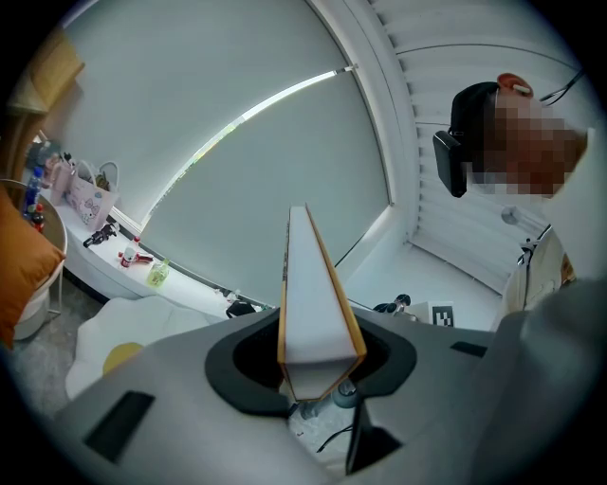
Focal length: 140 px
the point at (418, 188) distance to camera: 1.53 m
the point at (357, 130) to the point at (430, 259) dist: 2.26 m
closest to lens, the point at (396, 183) or the point at (357, 130): the point at (357, 130)
the point at (342, 186) vs the point at (327, 338) nearer: the point at (327, 338)
nearest to cam (the point at (341, 218)|the point at (430, 259)): the point at (341, 218)
